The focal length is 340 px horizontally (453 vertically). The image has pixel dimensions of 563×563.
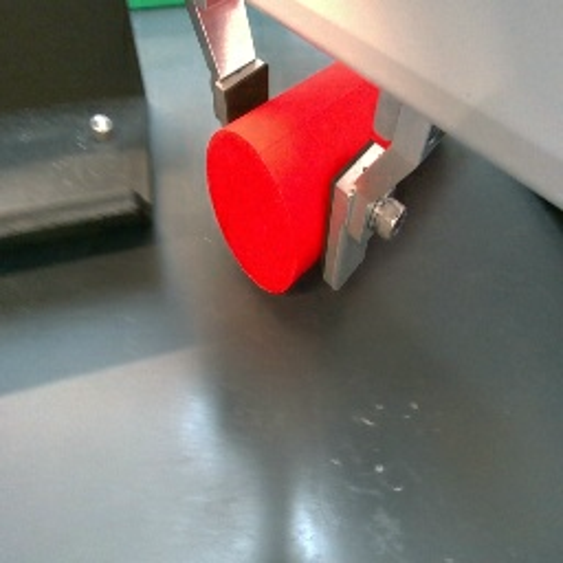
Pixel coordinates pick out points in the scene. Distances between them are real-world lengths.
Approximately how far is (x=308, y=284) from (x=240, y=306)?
0.031m

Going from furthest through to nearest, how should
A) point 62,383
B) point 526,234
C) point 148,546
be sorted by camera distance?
point 526,234
point 62,383
point 148,546

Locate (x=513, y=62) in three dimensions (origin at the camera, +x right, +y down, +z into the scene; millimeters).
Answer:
(39, -27, 55)

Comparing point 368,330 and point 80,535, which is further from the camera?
point 368,330

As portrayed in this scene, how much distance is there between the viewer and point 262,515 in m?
0.112

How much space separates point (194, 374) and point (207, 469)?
0.027m

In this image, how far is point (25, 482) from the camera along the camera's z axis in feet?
0.369

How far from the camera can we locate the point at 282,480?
0.384 ft

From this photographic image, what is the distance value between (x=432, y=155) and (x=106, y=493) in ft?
0.666

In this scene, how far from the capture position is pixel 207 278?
0.153m

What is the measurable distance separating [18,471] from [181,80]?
183mm

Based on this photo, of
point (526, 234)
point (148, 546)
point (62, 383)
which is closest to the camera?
point (148, 546)

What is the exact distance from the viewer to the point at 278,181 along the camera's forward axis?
117 millimetres

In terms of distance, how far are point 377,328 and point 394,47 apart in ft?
0.311

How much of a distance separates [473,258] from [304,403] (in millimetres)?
102

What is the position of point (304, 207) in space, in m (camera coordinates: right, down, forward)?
(0.011, -0.020, 0.123)

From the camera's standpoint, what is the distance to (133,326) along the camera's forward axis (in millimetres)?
140

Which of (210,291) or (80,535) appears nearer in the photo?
(80,535)

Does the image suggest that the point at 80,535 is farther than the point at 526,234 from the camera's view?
No

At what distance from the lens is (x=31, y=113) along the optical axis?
0.187 meters

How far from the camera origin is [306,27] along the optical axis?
0.260 ft

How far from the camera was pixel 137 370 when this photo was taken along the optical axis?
5.19 inches

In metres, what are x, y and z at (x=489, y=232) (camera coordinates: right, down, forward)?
(0.110, -0.019, 0.174)
